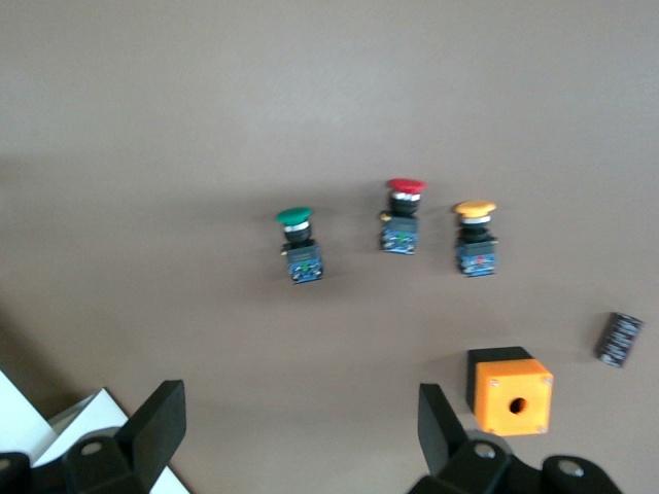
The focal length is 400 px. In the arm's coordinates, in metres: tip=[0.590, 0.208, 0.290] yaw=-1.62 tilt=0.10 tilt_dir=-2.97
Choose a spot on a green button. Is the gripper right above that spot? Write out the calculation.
Green button: at (299, 248)
Going straight down, the gripper lands at: (313, 249)
Error right in the image ≈ -0.015 m
Error up in the image ≈ 0.001 m
Image right, in the arm's axes = (cos(yaw), sin(yaw)) = (cos(-1.62), sin(-1.62)) = (-0.049, -0.999)
Image up, in the arm's axes = (-sin(yaw), cos(yaw)) = (0.999, -0.049)
Move = error right × image right + error up × image up = -0.015 × (-0.049, -0.999) + 0.001 × (0.999, -0.049) = (0.002, 0.015) m
New position = tip + move = (0.590, 0.208) + (0.002, 0.015) = (0.592, 0.223) m
Distance to move = √(0.002² + 0.015²) = 0.015 m
Lined up (within 0.02 m)? 0.015 < 0.02, so yes
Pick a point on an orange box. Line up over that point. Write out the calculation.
Orange box: at (510, 389)
Going straight down, the gripper lands at: (313, 249)
Error right in the image ≈ 0.216 m
Error up in the image ≈ -0.158 m
Image right, in the arm's axes = (cos(yaw), sin(yaw)) = (cos(-1.62), sin(-1.62)) = (-0.049, -0.999)
Image up, in the arm's axes = (-sin(yaw), cos(yaw)) = (0.999, -0.049)
Move = error right × image right + error up × image up = 0.216 × (-0.049, -0.999) + (-0.158) × (0.999, -0.049) = (-0.168, -0.208) m
New position = tip + move = (0.590, 0.208) + (-0.168, -0.208) = (0.422, 0.000) m
Distance to move = √((-0.168)² + (-0.208)²) = 0.267 m
Lined up before the move (within 0.02 m)? 0.267 ≥ 0.02, so no
